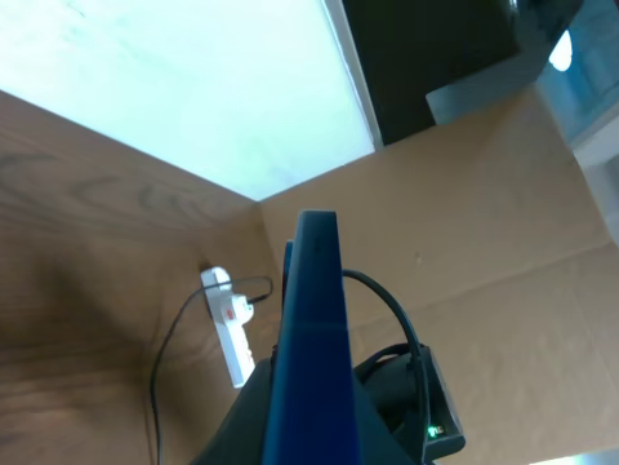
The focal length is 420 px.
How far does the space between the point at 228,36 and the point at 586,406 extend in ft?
3.260

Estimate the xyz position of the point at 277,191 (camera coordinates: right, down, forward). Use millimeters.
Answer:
(-87, -111, 1154)

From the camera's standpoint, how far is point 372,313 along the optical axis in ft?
3.433

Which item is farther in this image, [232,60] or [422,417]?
[232,60]

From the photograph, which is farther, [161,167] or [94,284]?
[161,167]

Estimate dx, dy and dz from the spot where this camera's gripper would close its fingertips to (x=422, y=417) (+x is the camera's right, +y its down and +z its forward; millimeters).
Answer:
(68, 75, 151)

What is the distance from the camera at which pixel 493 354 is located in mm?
951

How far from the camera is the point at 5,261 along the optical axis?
385mm

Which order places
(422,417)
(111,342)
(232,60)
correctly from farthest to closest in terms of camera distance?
(232,60) → (111,342) → (422,417)

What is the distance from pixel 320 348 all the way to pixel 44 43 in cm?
47.6

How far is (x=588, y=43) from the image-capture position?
275.8cm

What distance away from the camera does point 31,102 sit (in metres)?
0.491

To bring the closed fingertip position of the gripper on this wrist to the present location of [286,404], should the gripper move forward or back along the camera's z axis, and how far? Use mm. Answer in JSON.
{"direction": "back", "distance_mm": 30}

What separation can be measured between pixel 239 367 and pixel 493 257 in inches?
24.67

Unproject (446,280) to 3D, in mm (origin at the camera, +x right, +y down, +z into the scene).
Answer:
(325, 115, 994)

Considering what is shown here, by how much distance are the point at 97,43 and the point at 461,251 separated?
32.97 inches

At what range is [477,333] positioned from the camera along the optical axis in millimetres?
965

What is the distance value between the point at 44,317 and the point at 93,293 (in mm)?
74

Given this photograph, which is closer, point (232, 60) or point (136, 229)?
point (232, 60)

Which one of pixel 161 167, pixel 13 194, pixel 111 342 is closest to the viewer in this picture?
pixel 13 194

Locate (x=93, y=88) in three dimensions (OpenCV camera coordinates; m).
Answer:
(-0.262, -0.174, 0.502)

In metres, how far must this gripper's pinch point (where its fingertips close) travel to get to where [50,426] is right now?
0.385

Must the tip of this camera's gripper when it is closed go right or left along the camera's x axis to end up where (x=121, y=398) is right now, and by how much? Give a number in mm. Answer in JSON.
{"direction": "left", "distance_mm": 206}

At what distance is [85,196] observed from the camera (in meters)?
0.523

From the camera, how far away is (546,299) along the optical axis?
92.9cm

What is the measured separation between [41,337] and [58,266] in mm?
82

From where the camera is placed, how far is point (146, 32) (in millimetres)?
446
